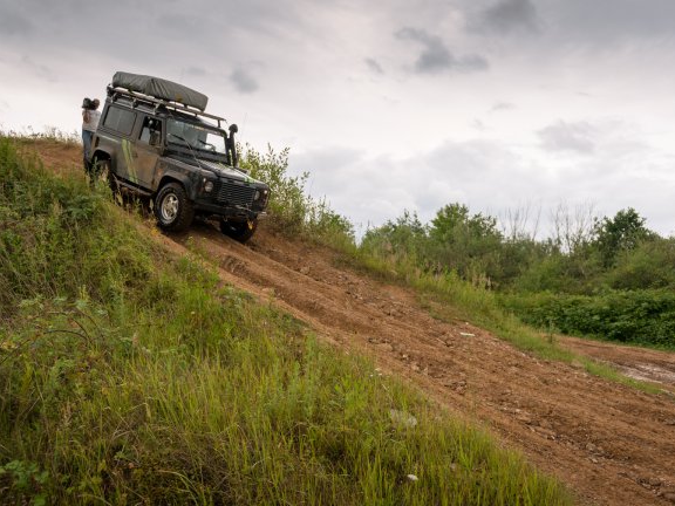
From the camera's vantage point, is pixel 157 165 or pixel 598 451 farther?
pixel 157 165

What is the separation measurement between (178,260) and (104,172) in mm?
4410

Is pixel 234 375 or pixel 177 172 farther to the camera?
pixel 177 172

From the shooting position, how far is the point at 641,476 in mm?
5078

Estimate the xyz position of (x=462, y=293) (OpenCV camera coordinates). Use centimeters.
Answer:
(244, 80, 1204)

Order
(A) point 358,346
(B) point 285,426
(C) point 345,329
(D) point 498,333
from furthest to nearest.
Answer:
(D) point 498,333, (C) point 345,329, (A) point 358,346, (B) point 285,426

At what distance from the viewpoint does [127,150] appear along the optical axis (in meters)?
11.3

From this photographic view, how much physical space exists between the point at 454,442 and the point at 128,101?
10052mm

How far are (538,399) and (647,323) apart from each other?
1002 centimetres

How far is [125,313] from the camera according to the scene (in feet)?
19.7

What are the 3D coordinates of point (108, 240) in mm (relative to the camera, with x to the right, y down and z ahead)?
(-2960, -159, 7601)

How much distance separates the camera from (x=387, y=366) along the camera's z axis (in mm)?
6519

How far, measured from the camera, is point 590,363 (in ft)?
31.6

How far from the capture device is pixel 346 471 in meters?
3.91

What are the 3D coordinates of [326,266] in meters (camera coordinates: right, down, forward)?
(-0.23, 0.27, 12.21)

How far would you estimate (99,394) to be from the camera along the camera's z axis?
14.5ft

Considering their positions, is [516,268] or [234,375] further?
[516,268]

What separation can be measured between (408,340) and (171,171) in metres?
5.25

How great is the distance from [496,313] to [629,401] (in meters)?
4.12

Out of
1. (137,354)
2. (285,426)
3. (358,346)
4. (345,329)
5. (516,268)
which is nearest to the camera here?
(285,426)

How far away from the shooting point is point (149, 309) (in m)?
6.40

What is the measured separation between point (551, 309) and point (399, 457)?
1381 cm

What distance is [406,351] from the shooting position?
25.2 ft
